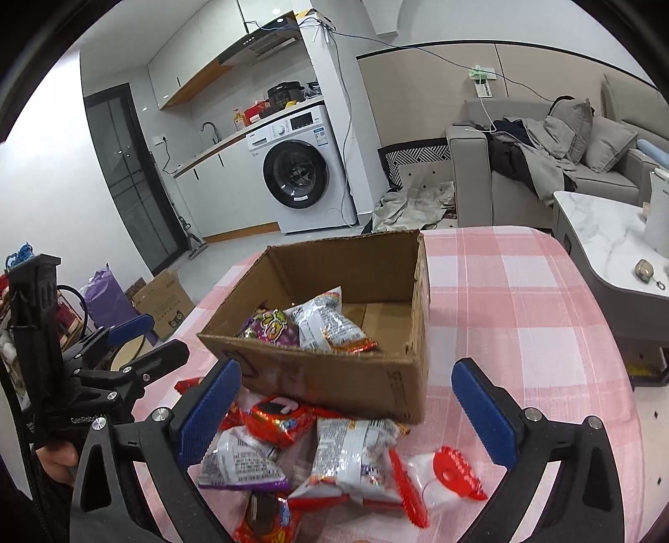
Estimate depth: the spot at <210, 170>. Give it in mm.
1794 mm.
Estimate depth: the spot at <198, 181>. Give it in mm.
1901 mm.
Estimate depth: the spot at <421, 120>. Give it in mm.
1526 mm.
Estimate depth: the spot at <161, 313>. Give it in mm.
1176 mm.
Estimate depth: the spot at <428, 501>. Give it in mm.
112 mm.
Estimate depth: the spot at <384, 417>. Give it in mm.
190 mm.
